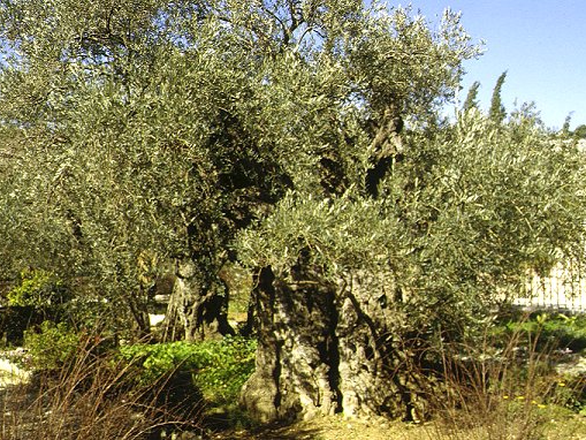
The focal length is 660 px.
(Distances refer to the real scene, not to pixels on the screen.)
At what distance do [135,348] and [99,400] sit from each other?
20.1ft

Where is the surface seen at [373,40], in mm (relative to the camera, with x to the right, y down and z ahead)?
(1339, -2976, 11079)

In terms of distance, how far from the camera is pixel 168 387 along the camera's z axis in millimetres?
9852

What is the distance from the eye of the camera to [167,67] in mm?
9066

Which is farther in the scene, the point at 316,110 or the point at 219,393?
the point at 219,393

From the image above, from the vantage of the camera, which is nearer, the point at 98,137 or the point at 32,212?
the point at 98,137

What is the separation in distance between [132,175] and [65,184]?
74.0 inches

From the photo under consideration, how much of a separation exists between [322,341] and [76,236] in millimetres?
4237

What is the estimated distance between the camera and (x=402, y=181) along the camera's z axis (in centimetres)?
907

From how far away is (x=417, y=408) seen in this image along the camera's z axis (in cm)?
1009

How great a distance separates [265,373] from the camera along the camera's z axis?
10.4m

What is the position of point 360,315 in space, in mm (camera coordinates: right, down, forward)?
(1033, 1445, 10133)

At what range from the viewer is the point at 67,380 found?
5.85 meters

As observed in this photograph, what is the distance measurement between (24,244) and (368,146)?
593 cm

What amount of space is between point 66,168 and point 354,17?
5349 millimetres

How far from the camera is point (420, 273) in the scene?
8.26m

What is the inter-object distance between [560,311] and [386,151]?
11.7 meters

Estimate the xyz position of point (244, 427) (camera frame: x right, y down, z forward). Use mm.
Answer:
(-727, 3122, 9961)

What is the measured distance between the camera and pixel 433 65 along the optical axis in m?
12.3

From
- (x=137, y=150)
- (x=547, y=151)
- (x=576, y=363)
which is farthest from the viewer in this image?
(x=576, y=363)

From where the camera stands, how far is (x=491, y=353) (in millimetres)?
8130

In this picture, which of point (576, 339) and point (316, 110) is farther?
point (576, 339)

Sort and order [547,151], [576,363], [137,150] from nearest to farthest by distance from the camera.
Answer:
[137,150]
[547,151]
[576,363]
